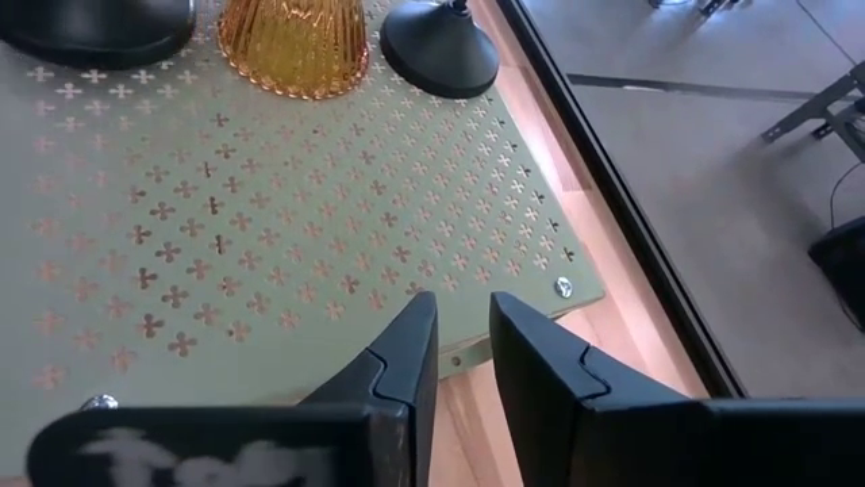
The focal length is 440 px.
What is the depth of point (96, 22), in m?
0.157
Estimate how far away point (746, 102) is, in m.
2.648
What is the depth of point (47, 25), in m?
0.155
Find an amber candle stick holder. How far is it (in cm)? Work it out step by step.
Position in the image: (292, 41)
Edge pixels: (222, 49), (366, 49)
Apparent size = 366 - 222 = 144 px
Actual size ≈ 6.4 cm
Distance = focal length * actual size / apparent size = 440 * 6.4 / 144 = 19.6 cm
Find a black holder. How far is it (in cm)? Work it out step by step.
Position in the image: (439, 52)
Edge pixels: (381, 50), (495, 50)
Apparent size = 495 - 381 = 114 px
Actual size ≈ 6.3 cm
Distance = focal length * actual size / apparent size = 440 * 6.3 / 114 = 24.3 cm
